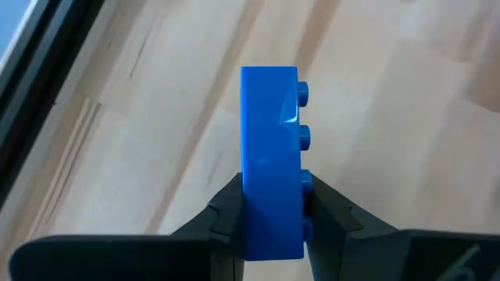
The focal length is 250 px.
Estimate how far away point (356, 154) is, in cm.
15.5
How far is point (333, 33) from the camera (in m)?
0.159
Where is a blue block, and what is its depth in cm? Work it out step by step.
Position in the image: (275, 136)
Edge pixels: (273, 66), (279, 259)
Size in pixels = sqrt((279 - 273)^2 + (259 - 66)^2) = 193 px
Actual size: about 6.3 cm
Distance = focal length * actual size / size in pixels = 250 * 6.3 / 193 = 8.2 cm
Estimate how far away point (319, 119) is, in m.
0.157
